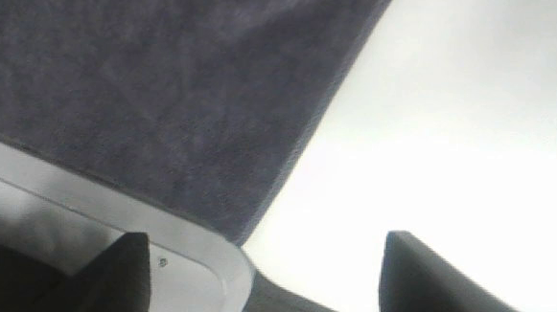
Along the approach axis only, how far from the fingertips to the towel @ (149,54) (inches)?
6.0 in.
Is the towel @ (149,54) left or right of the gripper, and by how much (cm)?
5.8 cm left.
